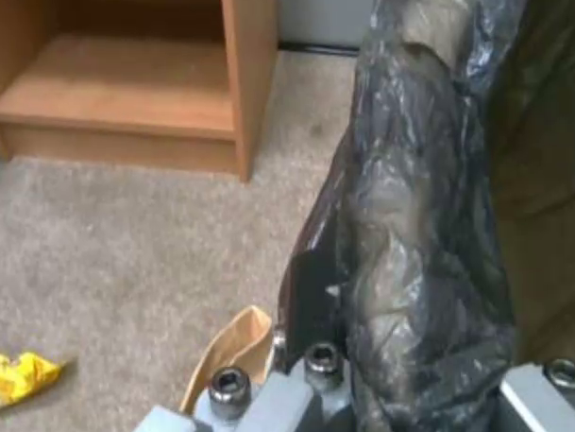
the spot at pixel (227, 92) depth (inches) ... 28.1
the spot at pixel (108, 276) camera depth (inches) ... 23.2
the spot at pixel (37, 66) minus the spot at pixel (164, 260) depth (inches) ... 5.9
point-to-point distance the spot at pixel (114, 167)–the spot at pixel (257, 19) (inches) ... 10.7
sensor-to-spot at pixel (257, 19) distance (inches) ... 28.4
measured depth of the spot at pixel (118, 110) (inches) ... 27.1
